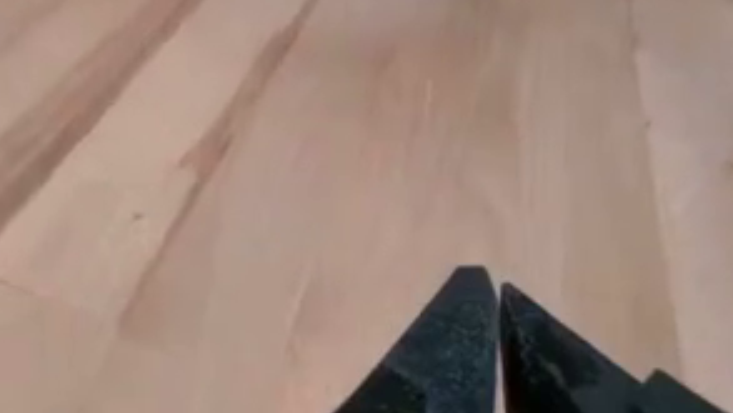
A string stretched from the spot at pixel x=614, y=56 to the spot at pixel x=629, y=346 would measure 0.238 m.
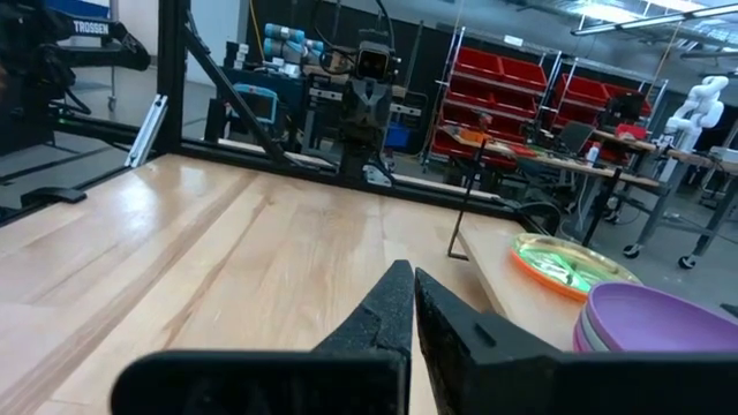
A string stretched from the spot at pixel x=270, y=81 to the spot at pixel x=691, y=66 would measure 4.517 m.
